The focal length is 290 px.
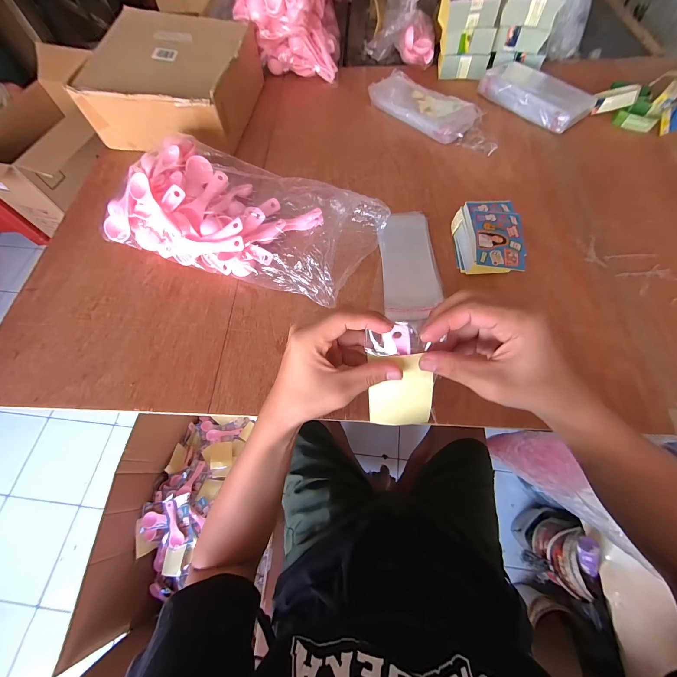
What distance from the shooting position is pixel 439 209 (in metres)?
0.483

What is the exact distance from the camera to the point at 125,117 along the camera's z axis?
524 mm

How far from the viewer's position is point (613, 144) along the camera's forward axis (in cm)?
54.4

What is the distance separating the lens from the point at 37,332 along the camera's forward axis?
0.414 meters

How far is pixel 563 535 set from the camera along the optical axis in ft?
2.836

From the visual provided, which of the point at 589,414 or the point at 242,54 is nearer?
the point at 589,414

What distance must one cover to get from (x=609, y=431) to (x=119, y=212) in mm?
660

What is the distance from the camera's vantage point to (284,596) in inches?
16.55

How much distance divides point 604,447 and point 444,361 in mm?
146

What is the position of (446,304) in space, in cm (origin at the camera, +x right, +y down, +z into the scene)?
(9.2, -2.9, 24.2)

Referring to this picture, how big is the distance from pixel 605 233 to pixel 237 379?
1.946 feet

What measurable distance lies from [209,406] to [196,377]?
46 mm

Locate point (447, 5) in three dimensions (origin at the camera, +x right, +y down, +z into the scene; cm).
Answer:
(21.8, -66.5, 57.1)

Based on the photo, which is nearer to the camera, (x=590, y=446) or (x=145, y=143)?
(x=590, y=446)

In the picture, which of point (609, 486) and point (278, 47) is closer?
point (609, 486)

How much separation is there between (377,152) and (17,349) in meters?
0.666

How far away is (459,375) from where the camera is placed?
0.235m

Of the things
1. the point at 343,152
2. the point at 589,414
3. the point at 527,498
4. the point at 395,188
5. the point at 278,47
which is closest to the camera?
the point at 589,414

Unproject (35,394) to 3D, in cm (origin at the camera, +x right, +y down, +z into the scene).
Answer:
(-39.3, 7.2, 37.1)

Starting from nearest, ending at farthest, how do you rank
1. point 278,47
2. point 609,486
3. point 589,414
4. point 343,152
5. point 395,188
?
point 589,414
point 609,486
point 395,188
point 343,152
point 278,47

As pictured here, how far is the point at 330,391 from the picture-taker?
243mm

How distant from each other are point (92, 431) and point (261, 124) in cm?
172.6

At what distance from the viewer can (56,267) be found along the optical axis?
0.463 meters
